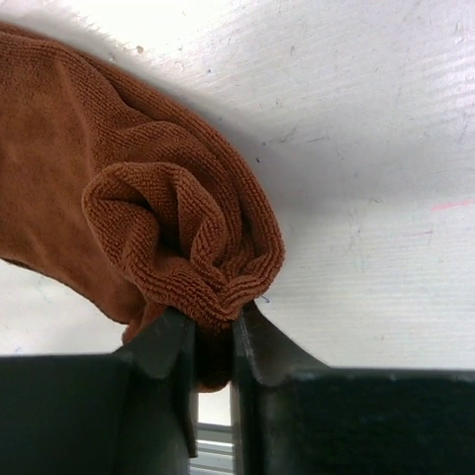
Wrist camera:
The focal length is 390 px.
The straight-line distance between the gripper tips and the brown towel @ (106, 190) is 5 centimetres.
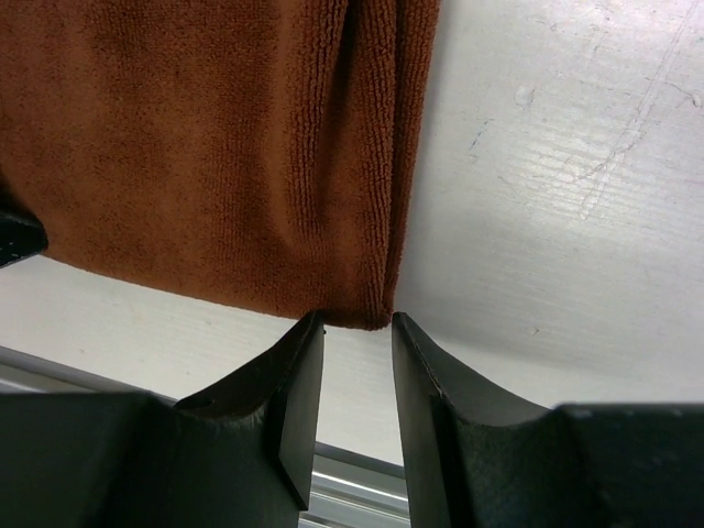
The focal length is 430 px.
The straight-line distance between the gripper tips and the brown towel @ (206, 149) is 7 centimetres.
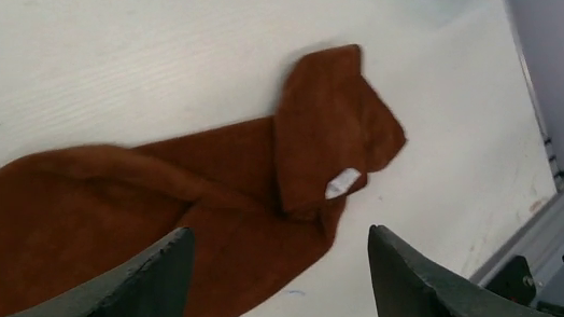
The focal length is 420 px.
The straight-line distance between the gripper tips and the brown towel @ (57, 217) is 23 centimetres.
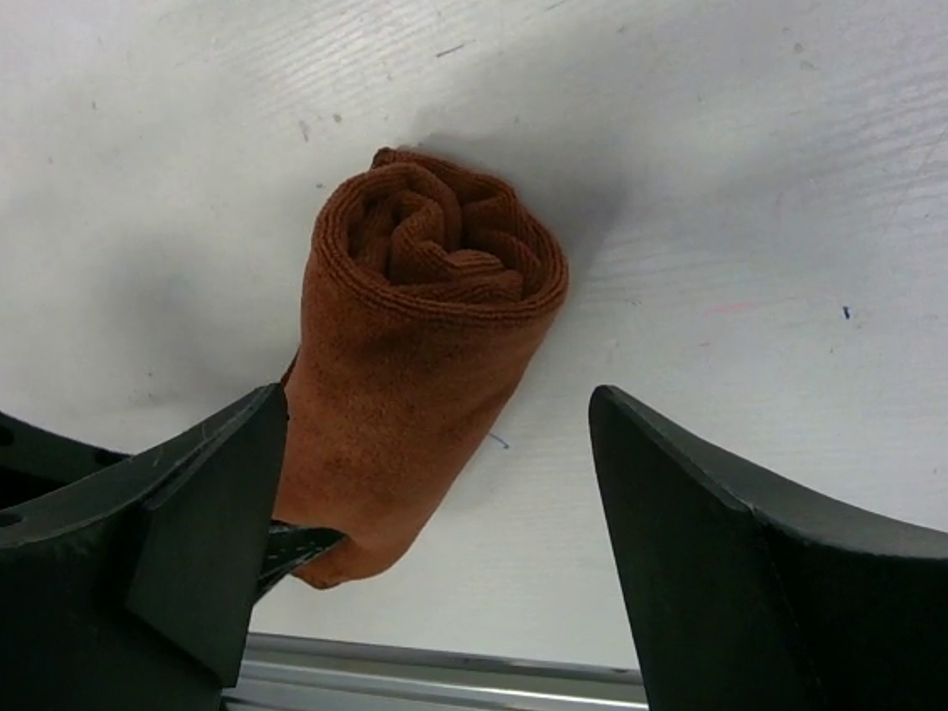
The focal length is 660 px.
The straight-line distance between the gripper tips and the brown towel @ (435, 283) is 4 centimetres.
